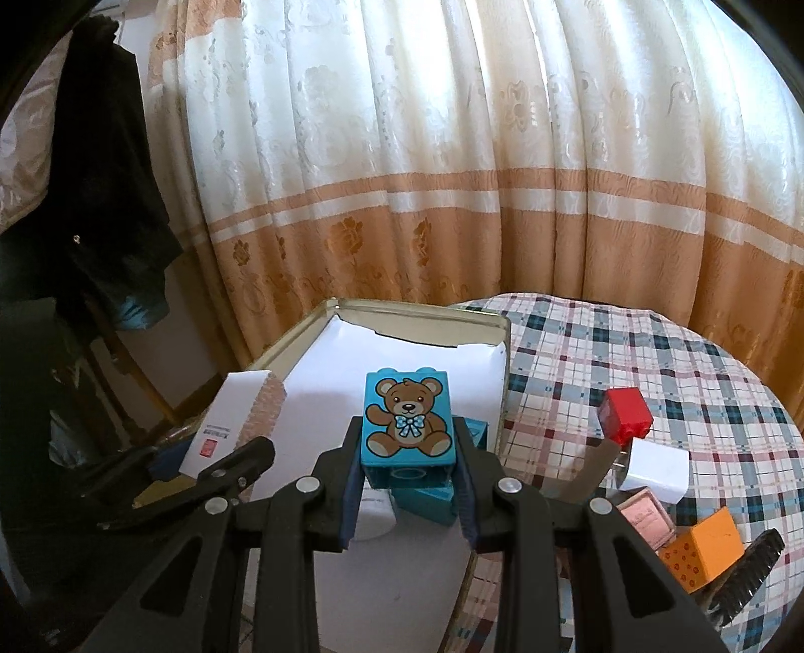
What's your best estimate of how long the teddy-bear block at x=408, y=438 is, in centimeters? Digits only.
4

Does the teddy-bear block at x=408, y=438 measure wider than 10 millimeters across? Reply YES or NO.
YES.

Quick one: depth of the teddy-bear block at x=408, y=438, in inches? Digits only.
4

